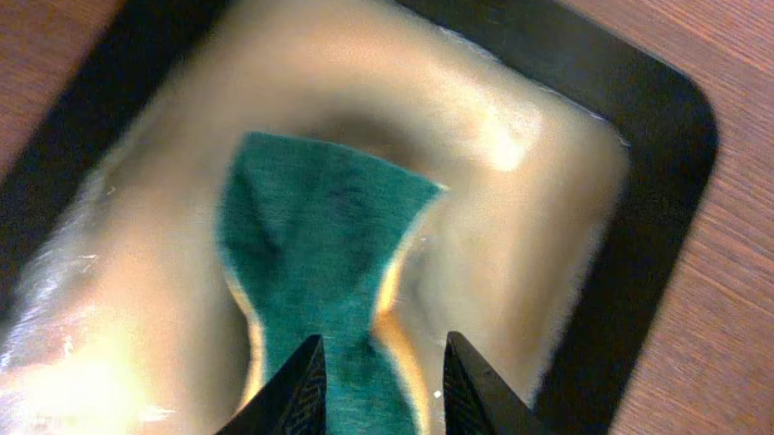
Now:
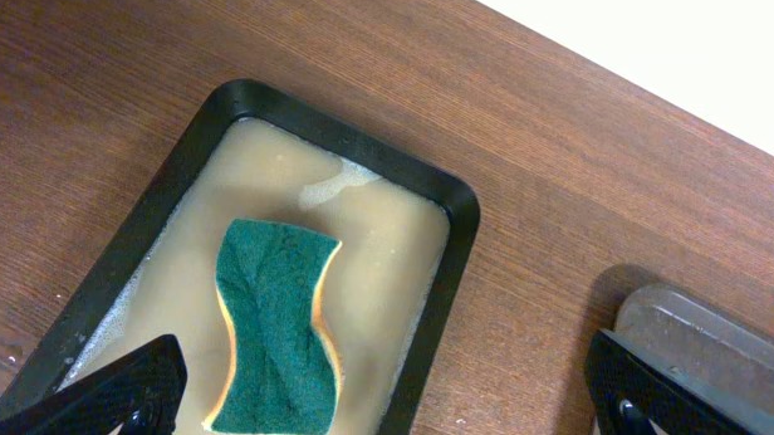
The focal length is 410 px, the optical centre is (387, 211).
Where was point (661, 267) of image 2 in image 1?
out of view
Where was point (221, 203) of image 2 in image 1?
[233, 102]
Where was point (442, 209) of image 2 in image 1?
[617, 132]
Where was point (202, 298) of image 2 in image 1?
[200, 265]
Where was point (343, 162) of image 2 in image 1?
[443, 35]
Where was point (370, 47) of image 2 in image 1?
out of view
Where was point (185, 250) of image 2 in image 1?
[172, 182]
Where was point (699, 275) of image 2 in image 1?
out of view
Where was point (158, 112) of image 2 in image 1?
out of view
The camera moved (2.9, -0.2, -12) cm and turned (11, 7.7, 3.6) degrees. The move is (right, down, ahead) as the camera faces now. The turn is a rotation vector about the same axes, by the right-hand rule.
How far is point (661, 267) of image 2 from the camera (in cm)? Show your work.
Match in image 1: out of view, so can't triangulate
Depth by eye ≈ 34.2 cm
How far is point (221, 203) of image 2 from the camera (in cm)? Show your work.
Match in image 1: (233, 102)
Lens distortion: small
Without the rotation = (233, 102) rotated by (-11, -7.7, -3.6) degrees = (168, 191)
Shift in x = 168 − 221 = -53 px
Pixels from centre = 168 − 387 = -219 px
Depth = (focal length × move right − pixels from centre × move ahead) ÷ shift = (410 × 2.9 − (-219) × (-12)) ÷ (-53) = (1189 − 2628) ÷ (-53) = -1439 ÷ (-53) = 27.2 cm
